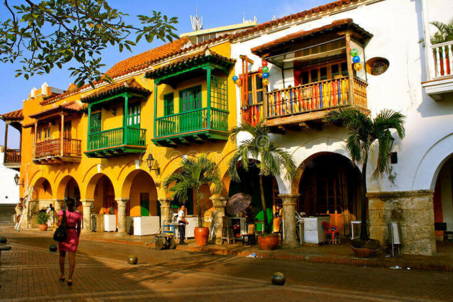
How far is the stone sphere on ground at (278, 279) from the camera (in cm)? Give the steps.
Opposite edges: (270, 278), (285, 278)
True size ≈ 29.7 cm
Size in the image = 285 - 270 = 15 px
Focal length ≈ 410 px
Depth = focal length * true size / size in the image = 410 * 29.7 / 15 = 811.8 cm
